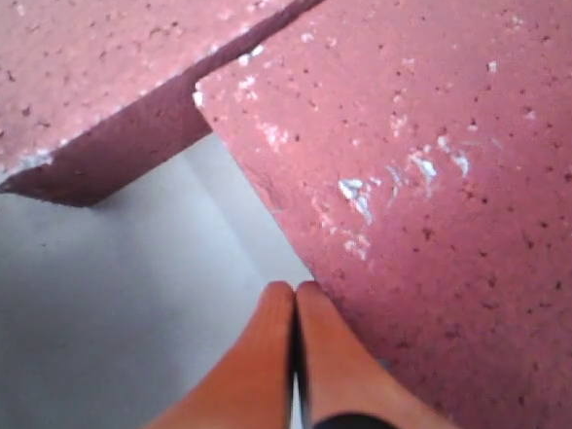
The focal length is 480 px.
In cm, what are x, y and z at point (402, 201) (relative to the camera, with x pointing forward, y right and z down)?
(11.1, 2.7, -0.3)

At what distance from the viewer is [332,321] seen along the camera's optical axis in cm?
9.5

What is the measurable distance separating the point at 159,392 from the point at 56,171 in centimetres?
7.7

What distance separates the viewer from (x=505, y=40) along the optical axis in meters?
0.12

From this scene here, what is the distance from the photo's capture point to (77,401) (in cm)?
15.7

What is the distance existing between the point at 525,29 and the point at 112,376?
15.6 cm

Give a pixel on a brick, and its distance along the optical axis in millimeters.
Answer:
[437,175], 112 millimeters

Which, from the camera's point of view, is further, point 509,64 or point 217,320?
point 217,320

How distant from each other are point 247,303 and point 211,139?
56 mm

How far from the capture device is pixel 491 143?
0.11 meters

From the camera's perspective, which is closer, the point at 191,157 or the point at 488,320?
the point at 488,320

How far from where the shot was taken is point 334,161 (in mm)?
112

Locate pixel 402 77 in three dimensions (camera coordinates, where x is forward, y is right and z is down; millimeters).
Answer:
(115, 28, -33)

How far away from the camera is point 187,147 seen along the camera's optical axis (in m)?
0.16

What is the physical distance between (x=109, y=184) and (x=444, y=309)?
10.6 cm

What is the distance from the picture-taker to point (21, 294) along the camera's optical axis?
161 mm

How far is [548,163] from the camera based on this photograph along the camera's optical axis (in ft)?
0.37
